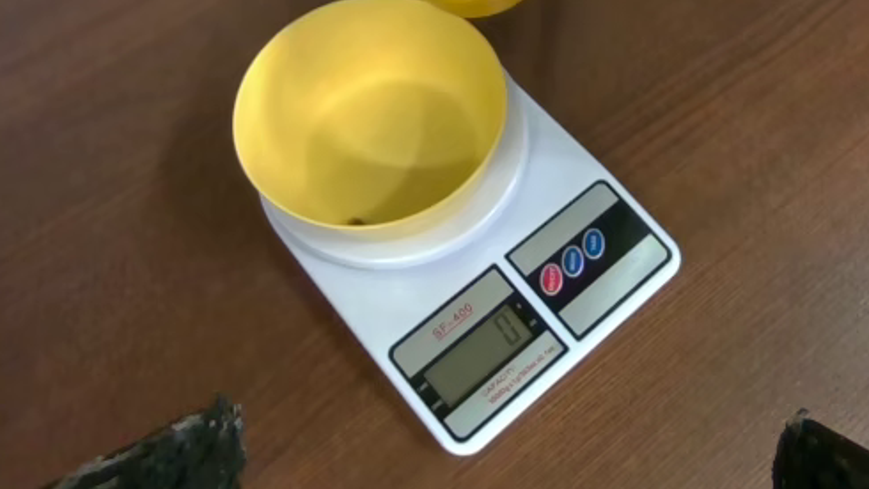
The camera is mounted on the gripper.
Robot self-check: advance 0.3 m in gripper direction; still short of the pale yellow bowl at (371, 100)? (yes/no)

No

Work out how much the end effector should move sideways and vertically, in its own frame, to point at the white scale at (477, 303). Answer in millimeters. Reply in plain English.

The in-plane displacement from the gripper axis to the white scale at (477, 303) amounts to 19 mm to the left and 79 mm down.

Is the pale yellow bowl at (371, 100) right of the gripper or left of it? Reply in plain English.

Relative to the end effector, the pale yellow bowl at (371, 100) falls on the left.

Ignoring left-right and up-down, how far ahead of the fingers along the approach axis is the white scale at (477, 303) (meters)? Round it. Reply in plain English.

The white scale at (477, 303) lies ahead of the gripper tips, along the gripper axis, by 0.17 m.

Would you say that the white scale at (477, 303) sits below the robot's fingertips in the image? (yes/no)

No.

